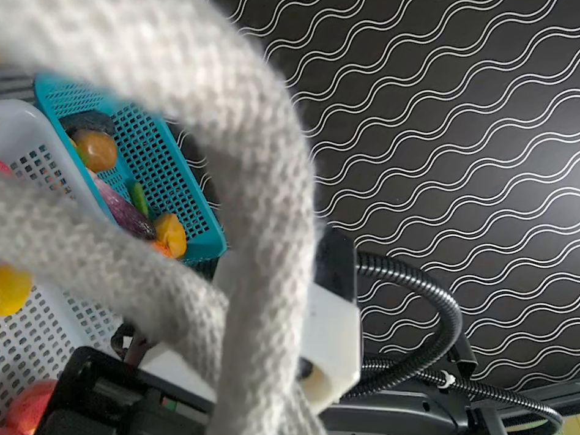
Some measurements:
Is the spot at (553, 269) nearer the camera than the spot at (561, 5), or is it the reverse? Tell me briefly.
Looks like the spot at (561, 5).
I'd like the distance from the camera to the spot at (494, 91). Measure in cm. A rough figure will do. Tell me briefly.
Around 63 cm.
Depth to the spot at (505, 195), please. Measure in cm. A rough figure will do. Tell me briefly.
It's 68 cm away.
Distance between the spot at (505, 195) and the spot at (446, 167) please
Measure in cm. A rough figure will do. Tell me briefly.
Somewhere around 10 cm.
